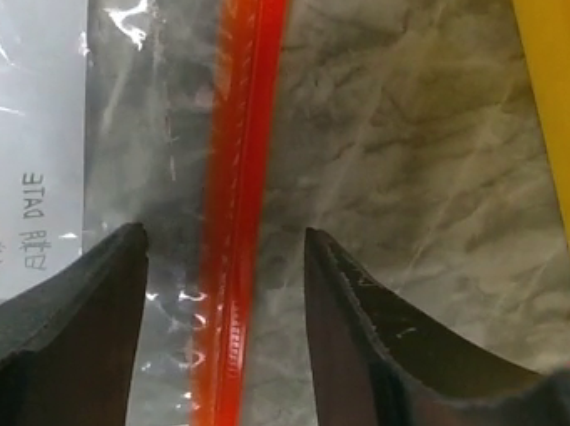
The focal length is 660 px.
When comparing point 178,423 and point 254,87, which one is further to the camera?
point 178,423

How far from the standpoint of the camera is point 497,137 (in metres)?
0.15

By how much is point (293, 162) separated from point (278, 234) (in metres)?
0.02

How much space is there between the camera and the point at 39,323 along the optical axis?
0.09m

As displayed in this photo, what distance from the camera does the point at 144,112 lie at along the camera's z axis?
0.452 feet

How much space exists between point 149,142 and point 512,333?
112 mm

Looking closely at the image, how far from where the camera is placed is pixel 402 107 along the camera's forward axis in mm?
147

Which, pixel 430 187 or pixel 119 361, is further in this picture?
pixel 430 187

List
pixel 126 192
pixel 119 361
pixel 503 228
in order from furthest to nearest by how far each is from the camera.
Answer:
pixel 503 228
pixel 126 192
pixel 119 361

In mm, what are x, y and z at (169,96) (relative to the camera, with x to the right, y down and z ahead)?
(-25, -25, 137)

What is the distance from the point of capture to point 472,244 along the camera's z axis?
16.8 centimetres

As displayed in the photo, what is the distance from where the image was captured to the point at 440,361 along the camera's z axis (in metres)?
0.08

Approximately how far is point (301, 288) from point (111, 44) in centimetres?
7.6

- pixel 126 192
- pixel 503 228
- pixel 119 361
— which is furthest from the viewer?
pixel 503 228

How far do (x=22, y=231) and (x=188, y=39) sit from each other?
0.06 metres

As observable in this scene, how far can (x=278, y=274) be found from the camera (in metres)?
0.16

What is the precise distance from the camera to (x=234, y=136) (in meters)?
0.14

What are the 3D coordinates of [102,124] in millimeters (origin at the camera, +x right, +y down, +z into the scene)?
(-39, -19, 137)

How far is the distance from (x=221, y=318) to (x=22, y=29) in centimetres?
8.4

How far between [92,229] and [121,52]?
42 mm

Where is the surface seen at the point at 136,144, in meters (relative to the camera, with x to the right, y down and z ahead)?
(-0.033, -0.015, 0.141)

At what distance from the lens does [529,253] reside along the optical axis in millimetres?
172
